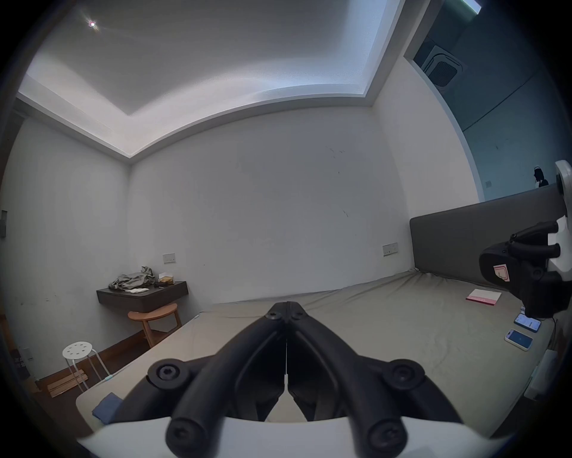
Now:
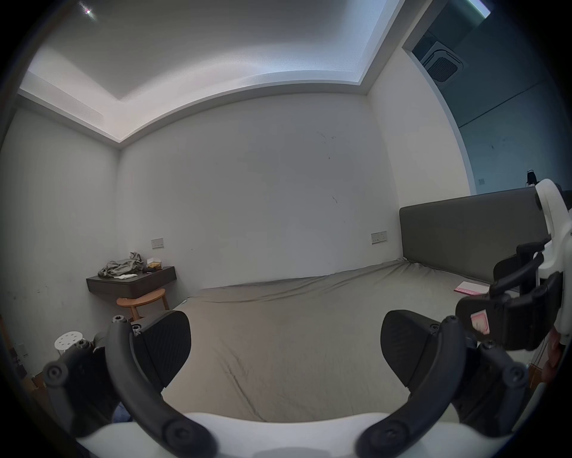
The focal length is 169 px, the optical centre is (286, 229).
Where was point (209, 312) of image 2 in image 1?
[223, 327]
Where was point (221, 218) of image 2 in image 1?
[233, 234]
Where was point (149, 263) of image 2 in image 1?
[161, 278]
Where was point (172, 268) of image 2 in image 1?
[184, 283]
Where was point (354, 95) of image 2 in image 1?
[359, 108]
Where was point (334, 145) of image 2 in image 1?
[343, 158]
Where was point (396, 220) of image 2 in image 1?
[406, 231]
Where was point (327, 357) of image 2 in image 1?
hidden
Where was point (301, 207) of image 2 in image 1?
[313, 222]
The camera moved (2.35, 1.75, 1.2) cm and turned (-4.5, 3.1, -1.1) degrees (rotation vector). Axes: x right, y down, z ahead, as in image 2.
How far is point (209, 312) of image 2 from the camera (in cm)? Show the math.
Same point in image 1: (223, 327)
Lens distortion: too large to triangulate
Depth by eye ≈ 94.2 cm
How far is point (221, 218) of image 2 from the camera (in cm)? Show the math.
Same point in image 1: (233, 234)
Lens distortion: small
With the camera's turn undone = (233, 234) rotated by (4.5, -3.1, 1.1) degrees = (223, 220)
Parallax in x = 223 − 221 = 2 px, too small to triangulate
Depth by eye ≈ 143.1 cm
